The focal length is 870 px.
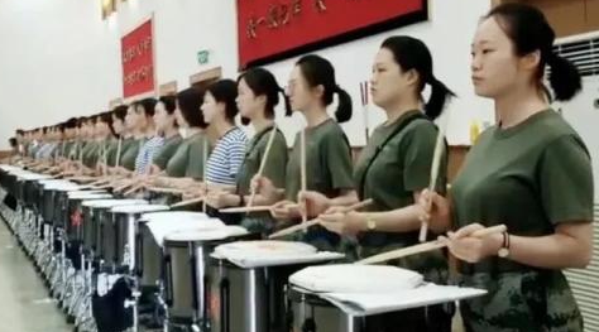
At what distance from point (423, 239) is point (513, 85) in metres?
0.47

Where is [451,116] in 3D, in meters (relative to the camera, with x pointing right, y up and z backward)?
(0.80, 0.26, -4.66)

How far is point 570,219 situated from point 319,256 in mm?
806

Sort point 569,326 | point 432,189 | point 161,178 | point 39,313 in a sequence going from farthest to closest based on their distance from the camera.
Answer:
point 39,313 → point 161,178 → point 432,189 → point 569,326

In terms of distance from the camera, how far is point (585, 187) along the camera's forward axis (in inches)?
68.9

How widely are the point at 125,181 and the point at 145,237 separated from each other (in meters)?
1.92

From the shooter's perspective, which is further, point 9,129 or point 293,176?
point 9,129

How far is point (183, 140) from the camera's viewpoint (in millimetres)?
4813

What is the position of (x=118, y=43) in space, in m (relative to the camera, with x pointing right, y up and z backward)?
(-2.97, 2.01, -14.03)

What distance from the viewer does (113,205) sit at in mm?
4071

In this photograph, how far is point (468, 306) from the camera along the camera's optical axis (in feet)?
6.17

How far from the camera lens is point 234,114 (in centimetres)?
412

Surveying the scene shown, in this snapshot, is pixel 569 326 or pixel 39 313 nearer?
pixel 569 326

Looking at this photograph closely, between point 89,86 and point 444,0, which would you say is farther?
point 89,86

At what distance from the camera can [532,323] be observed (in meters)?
1.80

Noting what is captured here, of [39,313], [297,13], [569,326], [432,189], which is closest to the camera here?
[569,326]

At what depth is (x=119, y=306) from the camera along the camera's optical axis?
3.98 m

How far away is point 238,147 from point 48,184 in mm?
2738

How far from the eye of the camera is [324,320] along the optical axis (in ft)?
6.22

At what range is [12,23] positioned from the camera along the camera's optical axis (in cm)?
1590

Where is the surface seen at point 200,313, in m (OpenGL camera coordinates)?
(-0.34, -0.50, -2.95)

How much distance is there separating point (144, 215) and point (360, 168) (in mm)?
1337

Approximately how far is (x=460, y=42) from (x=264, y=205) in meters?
1.77
